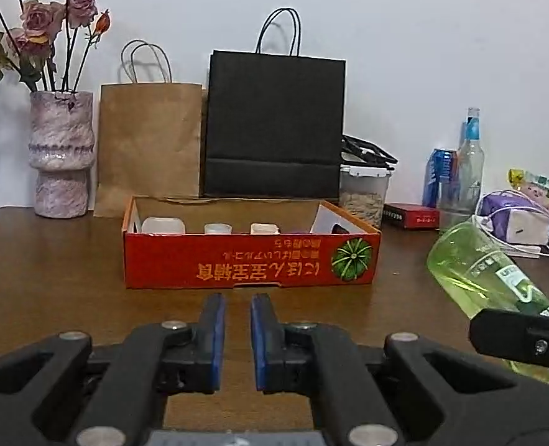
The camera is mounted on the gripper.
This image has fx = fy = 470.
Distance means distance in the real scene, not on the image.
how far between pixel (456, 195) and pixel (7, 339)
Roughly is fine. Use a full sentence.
From pixel (456, 195) to pixel (7, 339) it is 0.86 metres.
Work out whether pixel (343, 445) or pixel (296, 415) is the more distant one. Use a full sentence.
Of pixel (343, 445) and pixel (296, 415), the camera is farther from pixel (296, 415).
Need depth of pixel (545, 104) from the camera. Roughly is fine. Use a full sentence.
The camera sees pixel (545, 104) at a depth of 1.02 metres.
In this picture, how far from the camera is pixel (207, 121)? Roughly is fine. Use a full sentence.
Along the camera's viewing axis, pixel (207, 121) is 0.81 metres out.
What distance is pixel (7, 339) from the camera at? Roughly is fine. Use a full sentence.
The estimated depth of pixel (7, 339) from the camera is 0.38 metres.
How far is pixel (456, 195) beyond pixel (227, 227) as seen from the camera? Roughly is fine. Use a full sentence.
Pixel (456, 195) is more remote from the camera than pixel (227, 227) by 0.19 metres.
